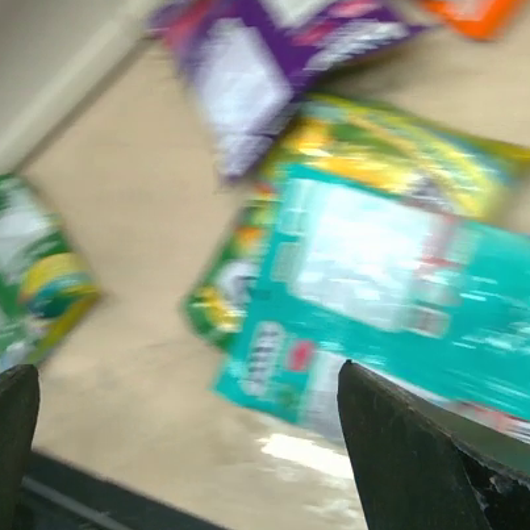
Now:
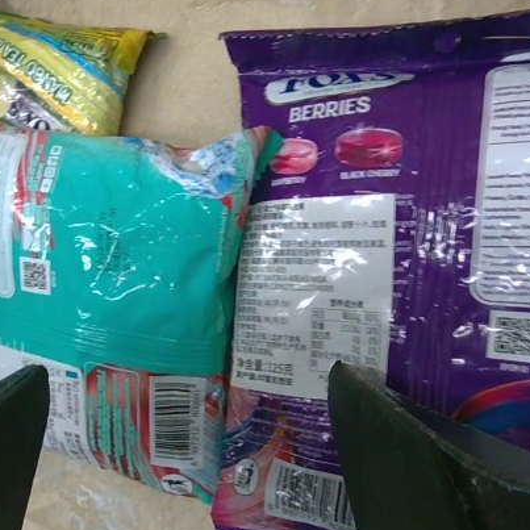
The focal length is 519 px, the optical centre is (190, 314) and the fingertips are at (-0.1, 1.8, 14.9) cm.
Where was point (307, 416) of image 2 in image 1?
out of view
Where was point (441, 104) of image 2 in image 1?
out of view
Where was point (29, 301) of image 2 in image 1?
[413, 339]
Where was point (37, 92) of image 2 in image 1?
[443, 182]
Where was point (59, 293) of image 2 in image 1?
[447, 340]
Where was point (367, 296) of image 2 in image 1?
out of view
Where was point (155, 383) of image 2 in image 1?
[509, 424]
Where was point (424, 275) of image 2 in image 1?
out of view
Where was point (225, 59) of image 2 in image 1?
out of view
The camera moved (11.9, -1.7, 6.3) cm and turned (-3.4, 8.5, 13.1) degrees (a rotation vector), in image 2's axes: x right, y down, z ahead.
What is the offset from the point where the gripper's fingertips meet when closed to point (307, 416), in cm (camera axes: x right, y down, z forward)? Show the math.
Match in image 1: out of view, so can't triangulate
Depth ≈ 15.5 cm
Right of the camera = (x - centre x) · depth / focal length = (307 - 190) · 15.5 / 519 = 3.5 cm
Down from the camera = (y - centre y) · depth / focal length = (416 - 314) · 15.5 / 519 = 3.0 cm
From the fingertips = (right, down, depth) - fingertips = (3.5, 3.0, 15.5) - (-0.1, 1.8, 14.9) = (3.6, 1.2, 0.6) cm
Would the fingertips close on that exact spot? maybe
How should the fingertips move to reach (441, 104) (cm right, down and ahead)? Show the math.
Match in image 1: out of view, so can't triangulate
Depth ≈ 13.1 cm
Right of the camera = (x - centre x) · depth / focal length = (441 - 190) · 13.1 / 519 = 6.3 cm
Down from the camera = (y - centre y) · depth / focal length = (104 - 314) · 13.1 / 519 = -5.3 cm
From the fingertips = (right, down, depth) - fingertips = (6.3, -5.3, 13.1) - (-0.1, 1.8, 14.9) = (6.4, -7.1, -1.8) cm
Would the fingertips close on that exact spot? no
